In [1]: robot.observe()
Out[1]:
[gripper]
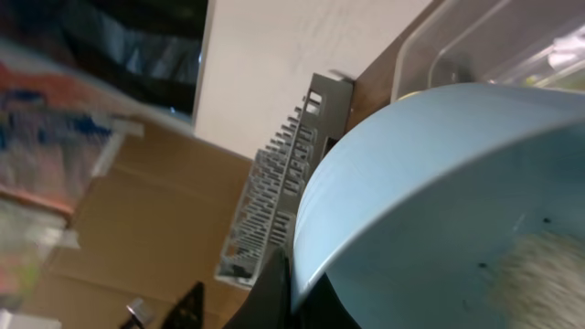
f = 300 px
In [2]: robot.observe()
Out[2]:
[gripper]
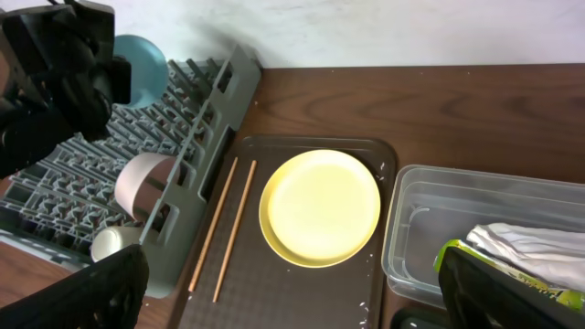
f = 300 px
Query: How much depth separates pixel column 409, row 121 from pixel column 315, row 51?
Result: 84 millimeters.
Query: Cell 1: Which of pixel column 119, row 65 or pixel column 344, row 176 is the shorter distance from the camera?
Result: Pixel column 344, row 176.
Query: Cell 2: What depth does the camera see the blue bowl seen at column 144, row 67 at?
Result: 463 millimeters.
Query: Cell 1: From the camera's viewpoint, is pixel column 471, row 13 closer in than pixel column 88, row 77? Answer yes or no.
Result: Yes.
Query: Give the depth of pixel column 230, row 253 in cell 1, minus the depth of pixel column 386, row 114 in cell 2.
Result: 437 millimeters.
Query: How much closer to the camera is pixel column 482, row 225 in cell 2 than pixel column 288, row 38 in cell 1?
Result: 298 millimeters.
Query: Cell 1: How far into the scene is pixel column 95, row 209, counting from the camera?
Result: 1029 millimeters.
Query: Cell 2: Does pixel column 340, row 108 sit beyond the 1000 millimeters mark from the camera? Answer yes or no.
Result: No.
